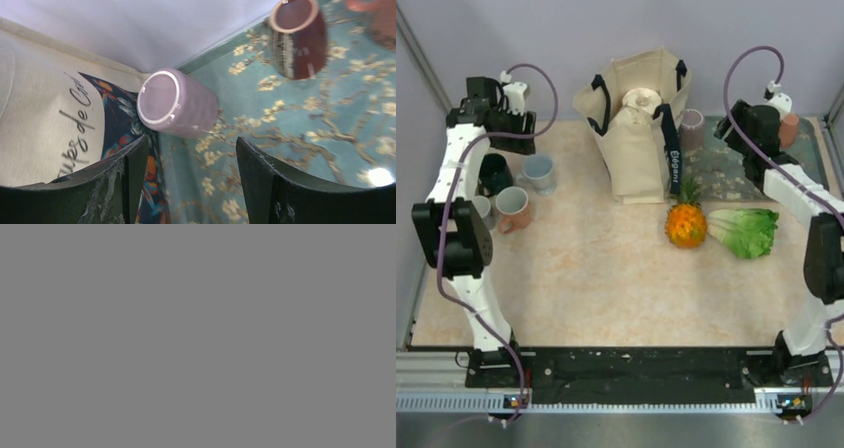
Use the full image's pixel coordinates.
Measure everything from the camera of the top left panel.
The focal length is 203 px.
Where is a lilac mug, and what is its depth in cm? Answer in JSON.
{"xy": [177, 109], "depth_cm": 24.0}
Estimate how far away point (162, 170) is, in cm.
31.9
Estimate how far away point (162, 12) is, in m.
0.28
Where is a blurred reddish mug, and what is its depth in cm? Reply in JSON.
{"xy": [380, 21], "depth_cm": 20.3}
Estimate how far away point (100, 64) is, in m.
0.31
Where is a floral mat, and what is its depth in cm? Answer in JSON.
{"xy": [289, 121], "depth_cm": 25.2}
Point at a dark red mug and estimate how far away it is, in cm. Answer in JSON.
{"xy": [301, 39], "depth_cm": 19.2}
